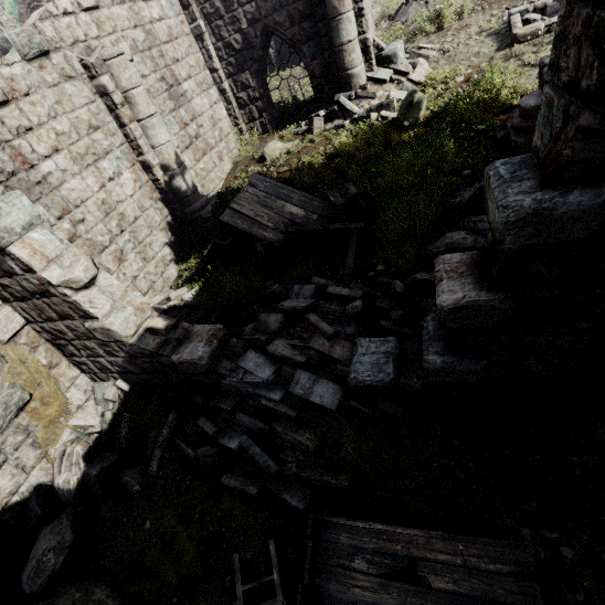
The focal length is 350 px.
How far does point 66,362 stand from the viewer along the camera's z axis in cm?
659

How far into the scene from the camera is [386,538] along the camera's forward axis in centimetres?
379

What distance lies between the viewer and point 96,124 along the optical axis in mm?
7735

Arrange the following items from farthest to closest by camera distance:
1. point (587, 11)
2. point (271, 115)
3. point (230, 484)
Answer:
point (271, 115)
point (230, 484)
point (587, 11)

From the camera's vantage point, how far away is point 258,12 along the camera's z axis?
35.0ft

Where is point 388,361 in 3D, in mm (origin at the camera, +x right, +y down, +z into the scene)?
(1171, 831, 4895)

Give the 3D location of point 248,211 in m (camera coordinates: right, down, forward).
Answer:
(-1.31, -2.17, 8.60)

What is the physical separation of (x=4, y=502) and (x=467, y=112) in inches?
467

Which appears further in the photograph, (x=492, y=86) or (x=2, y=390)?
(x=492, y=86)

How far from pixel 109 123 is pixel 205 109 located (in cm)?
418

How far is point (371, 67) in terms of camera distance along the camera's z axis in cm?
1077

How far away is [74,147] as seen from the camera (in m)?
7.20

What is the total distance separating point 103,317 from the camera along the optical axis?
5.39 m

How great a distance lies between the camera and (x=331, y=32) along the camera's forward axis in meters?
10.3

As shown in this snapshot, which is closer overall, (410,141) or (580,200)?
(580,200)

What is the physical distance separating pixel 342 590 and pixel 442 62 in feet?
42.1

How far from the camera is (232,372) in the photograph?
18.6 feet

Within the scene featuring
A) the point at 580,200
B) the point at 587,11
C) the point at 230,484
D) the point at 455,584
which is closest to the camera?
the point at 587,11

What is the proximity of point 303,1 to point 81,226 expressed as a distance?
8732mm

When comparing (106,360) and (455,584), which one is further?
(106,360)

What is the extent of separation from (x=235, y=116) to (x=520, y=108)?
8.97 meters

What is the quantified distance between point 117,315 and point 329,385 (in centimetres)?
347

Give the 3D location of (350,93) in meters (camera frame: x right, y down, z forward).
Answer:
(1.39, -6.13, 10.87)
